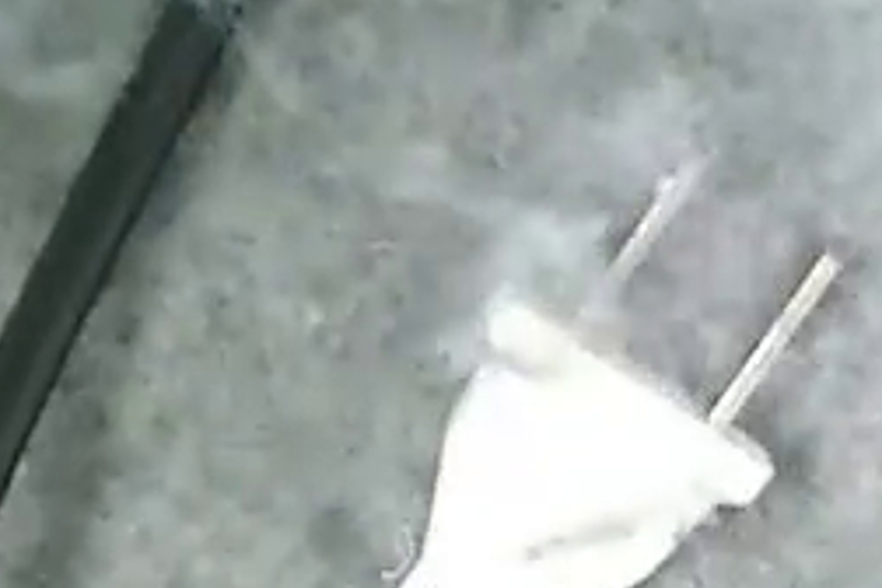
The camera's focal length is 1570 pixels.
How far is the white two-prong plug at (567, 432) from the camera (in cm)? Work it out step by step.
True size ≈ 2.5 cm
Opposite edges: (458, 394), (753, 497)
Apparent size = √((753 − 458)² + (497 − 394)²) = 312 px
Depth = focal length × true size ÷ apparent size = 1570 × 2.5 ÷ 312 = 12.6 cm
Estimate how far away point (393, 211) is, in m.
0.124
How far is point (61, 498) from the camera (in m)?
0.126
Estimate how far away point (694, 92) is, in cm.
12.4
